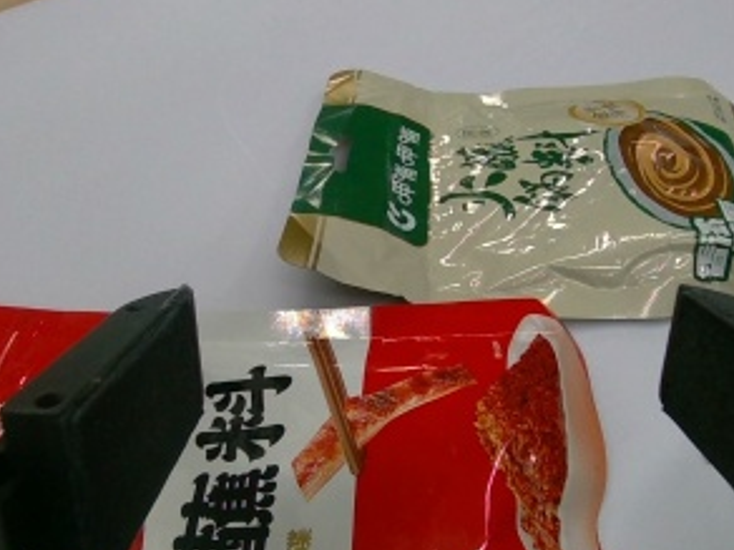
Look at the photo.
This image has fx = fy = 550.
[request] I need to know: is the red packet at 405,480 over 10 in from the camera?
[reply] No.
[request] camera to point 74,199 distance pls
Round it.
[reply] 9 in.
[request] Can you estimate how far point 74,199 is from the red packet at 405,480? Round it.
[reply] 7 in.
